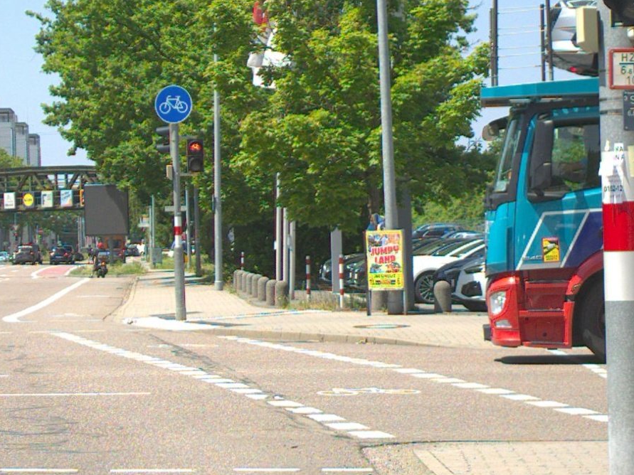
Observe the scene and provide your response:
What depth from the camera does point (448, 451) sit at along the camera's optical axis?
52.9 ft

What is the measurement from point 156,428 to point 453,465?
343 cm

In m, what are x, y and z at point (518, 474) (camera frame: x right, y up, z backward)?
(1.19, -1.39, -14.47)

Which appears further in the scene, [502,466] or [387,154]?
[387,154]

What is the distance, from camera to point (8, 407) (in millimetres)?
19951

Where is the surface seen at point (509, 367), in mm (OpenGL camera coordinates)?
(1957, -1307, -24825)

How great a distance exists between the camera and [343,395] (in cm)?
2100

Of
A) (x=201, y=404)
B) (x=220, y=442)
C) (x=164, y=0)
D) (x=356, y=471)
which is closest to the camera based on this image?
(x=356, y=471)

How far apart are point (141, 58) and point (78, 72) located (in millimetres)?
2475

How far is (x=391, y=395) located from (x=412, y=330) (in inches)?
475

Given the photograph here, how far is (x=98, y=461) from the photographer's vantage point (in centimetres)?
1541

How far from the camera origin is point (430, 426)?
18015 millimetres

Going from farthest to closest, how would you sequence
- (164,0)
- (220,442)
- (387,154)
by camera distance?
1. (164,0)
2. (387,154)
3. (220,442)

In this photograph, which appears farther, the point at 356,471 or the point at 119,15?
the point at 119,15

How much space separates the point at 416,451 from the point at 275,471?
1533 mm

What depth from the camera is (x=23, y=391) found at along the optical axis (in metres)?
21.9

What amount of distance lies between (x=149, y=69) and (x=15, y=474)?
55136 mm

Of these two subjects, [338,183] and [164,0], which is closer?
[338,183]

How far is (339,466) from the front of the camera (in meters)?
15.1

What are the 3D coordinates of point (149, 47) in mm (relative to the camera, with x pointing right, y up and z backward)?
(-5015, 5673, -73021)

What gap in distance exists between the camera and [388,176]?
40737 mm

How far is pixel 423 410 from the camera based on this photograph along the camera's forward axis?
1915 cm

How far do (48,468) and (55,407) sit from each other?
4902mm
